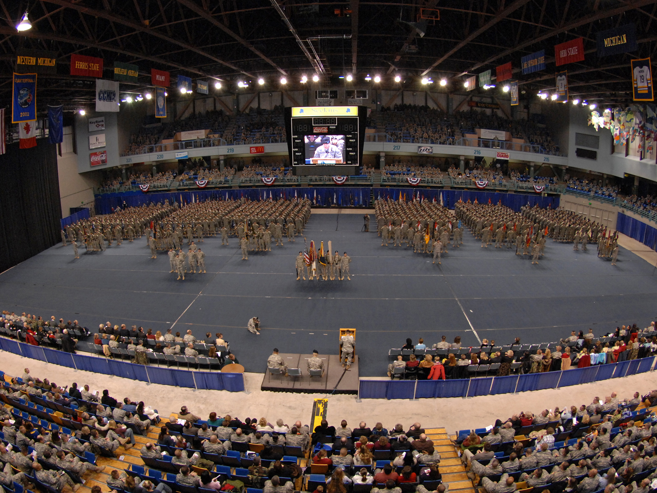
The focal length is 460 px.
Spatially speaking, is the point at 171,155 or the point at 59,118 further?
the point at 171,155

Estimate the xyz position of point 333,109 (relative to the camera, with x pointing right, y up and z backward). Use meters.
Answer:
(0.33, 8.09, -27.19)

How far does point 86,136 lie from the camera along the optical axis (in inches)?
1658

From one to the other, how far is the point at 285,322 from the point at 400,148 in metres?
29.9

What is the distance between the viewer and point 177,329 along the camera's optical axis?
18471 mm

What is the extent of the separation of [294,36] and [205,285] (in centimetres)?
1277

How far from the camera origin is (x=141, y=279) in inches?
949

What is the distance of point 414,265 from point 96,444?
1791 cm

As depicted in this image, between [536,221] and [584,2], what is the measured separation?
56.8ft

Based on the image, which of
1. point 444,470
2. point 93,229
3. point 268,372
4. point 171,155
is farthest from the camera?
point 171,155

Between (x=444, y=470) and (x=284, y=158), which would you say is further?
(x=284, y=158)

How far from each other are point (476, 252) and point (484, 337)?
11324mm

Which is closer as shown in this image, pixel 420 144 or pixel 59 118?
pixel 59 118

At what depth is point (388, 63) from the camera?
34610mm

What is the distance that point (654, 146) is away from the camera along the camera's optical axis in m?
31.9

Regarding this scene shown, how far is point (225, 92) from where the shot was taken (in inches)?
1987

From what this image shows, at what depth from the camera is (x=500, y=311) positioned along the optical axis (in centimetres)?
1950

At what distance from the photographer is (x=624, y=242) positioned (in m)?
31.5

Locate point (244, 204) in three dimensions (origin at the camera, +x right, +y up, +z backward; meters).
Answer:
(-6.44, 3.21, -35.62)

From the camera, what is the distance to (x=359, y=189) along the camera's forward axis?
41643 millimetres

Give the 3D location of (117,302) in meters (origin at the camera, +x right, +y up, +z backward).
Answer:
(-9.66, -2.58, -21.27)

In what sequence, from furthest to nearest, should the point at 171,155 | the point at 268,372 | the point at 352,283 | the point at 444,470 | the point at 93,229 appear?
the point at 171,155
the point at 93,229
the point at 352,283
the point at 268,372
the point at 444,470

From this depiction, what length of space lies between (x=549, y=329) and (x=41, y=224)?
3172 cm
